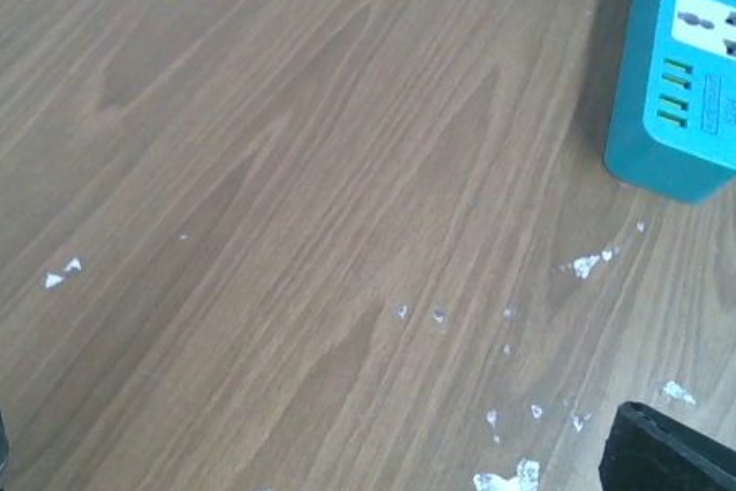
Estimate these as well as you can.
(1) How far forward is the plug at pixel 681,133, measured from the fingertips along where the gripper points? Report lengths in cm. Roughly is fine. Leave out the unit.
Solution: 18
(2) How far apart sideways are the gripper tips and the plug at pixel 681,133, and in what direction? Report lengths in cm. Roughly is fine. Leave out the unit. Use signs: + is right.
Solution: 16
